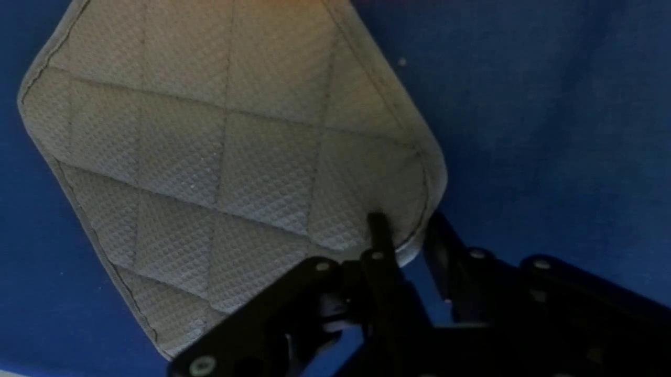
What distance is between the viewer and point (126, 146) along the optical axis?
0.206 meters

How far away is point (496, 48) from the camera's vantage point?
14.6 centimetres

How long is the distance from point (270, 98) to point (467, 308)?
0.394 feet

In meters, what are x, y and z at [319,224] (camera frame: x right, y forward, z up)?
(-0.009, 0.182, -0.016)

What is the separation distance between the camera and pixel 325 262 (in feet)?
0.396

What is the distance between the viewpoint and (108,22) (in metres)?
0.192

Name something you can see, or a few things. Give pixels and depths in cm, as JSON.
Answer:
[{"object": "blue worktop", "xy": [566, 95], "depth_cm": 14.3}, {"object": "grey pot holder", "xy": [231, 157], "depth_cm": 18.8}]

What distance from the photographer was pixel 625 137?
139 mm

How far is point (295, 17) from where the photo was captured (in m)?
0.161

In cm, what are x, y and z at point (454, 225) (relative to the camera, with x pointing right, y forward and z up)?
(5.1, 16.8, -1.5)

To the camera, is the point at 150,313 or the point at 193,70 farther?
the point at 150,313

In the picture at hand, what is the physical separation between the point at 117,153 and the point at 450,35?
178mm

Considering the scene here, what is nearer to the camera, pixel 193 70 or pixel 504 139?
pixel 504 139

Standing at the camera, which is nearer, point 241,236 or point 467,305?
point 467,305

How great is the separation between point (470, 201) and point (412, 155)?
0.031 meters

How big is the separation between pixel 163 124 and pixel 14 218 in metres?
0.176

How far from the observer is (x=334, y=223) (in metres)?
0.180

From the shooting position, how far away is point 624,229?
0.480 feet
